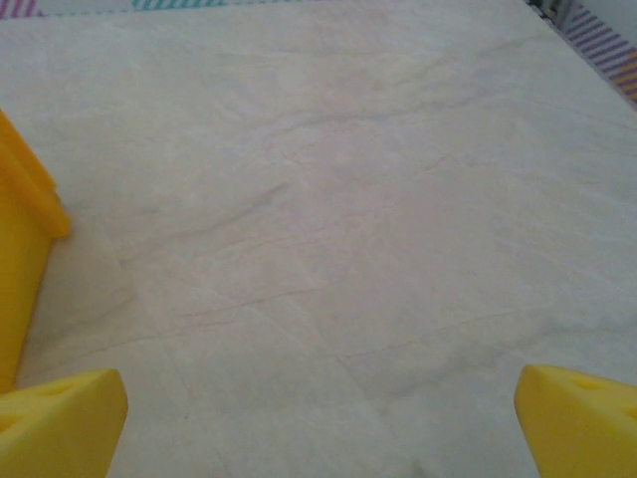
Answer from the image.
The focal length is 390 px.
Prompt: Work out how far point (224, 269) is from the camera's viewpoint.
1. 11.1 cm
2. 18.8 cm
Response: 2

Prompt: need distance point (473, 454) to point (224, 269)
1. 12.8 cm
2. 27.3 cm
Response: 1

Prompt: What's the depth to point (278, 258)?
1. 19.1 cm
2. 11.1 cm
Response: 1

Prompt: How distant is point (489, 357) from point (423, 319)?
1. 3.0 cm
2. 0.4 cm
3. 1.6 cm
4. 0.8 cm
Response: 1

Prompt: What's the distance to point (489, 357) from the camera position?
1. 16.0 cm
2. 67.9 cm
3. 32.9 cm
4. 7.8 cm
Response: 1

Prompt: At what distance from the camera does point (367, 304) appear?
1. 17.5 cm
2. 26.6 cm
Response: 1

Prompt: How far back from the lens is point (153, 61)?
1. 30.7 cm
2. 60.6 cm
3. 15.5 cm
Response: 1

